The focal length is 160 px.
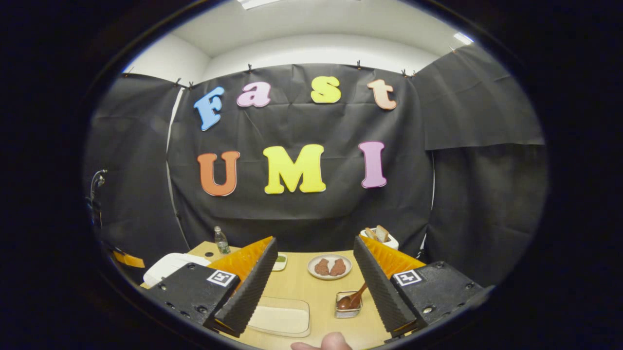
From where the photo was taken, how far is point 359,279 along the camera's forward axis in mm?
485

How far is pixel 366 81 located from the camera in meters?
0.907

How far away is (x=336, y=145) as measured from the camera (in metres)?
0.899

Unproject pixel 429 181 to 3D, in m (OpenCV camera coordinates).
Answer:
(0.799, 0.031, 0.858)

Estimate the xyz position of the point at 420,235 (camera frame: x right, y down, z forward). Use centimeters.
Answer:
(77.1, 47.4, 85.7)

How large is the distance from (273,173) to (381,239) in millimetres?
687

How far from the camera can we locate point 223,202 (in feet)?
2.760

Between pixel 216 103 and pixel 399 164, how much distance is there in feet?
4.270

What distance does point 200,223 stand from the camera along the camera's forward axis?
0.823m

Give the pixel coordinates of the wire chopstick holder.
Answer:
(347, 305)

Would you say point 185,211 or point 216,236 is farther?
point 185,211

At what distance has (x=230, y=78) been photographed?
0.809 m

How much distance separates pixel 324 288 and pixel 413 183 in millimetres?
862

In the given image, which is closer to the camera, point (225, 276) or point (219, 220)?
point (225, 276)

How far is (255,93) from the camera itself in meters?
0.846

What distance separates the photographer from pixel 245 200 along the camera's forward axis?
864 millimetres

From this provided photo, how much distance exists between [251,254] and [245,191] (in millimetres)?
837

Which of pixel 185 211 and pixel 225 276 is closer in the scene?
pixel 225 276
